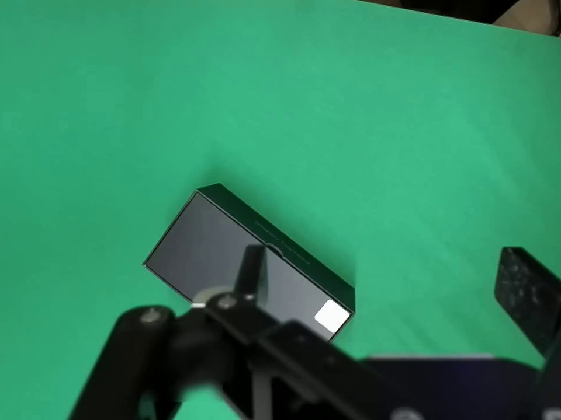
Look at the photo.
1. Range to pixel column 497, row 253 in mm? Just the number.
466
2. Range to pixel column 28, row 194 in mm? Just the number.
549
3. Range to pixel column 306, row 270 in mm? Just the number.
438
